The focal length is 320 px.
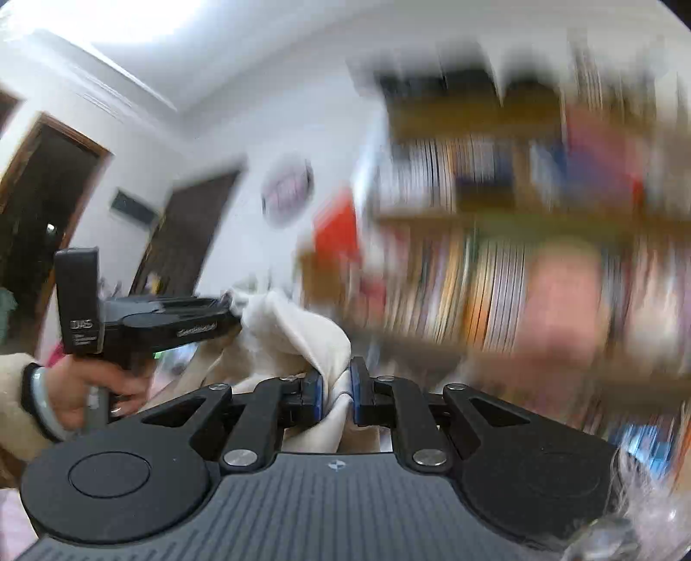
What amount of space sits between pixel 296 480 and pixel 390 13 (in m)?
1.367

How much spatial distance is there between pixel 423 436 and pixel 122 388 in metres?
0.258

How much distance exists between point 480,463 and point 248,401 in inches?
2.43

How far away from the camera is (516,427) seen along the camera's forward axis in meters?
0.060

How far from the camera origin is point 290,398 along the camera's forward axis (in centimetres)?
9.3

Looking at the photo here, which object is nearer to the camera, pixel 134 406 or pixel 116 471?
pixel 116 471

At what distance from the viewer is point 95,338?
204 millimetres

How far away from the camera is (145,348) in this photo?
8.75 inches

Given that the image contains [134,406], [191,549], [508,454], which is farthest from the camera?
[134,406]

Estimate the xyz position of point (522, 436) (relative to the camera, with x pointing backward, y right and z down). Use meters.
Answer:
(-0.057, 0.041, 0.033)

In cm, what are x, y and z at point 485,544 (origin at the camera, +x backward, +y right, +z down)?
(-3.2, 2.2, 3.8)

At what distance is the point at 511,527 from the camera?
0.112 feet

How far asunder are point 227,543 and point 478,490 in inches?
1.65

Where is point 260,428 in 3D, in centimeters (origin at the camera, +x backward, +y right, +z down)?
(-6.7, -1.7, 3.2)

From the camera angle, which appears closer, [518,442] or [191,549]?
[191,549]

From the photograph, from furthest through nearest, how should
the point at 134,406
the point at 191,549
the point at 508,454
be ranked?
the point at 134,406
the point at 508,454
the point at 191,549

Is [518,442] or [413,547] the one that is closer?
[413,547]

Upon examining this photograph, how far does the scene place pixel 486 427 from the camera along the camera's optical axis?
0.063 meters

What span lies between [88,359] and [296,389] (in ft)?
0.749

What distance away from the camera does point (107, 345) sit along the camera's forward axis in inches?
8.44

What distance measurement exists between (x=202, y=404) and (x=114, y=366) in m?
0.215

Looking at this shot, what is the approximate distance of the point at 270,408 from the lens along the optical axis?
3.01 inches

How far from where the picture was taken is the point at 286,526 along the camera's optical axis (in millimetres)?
39
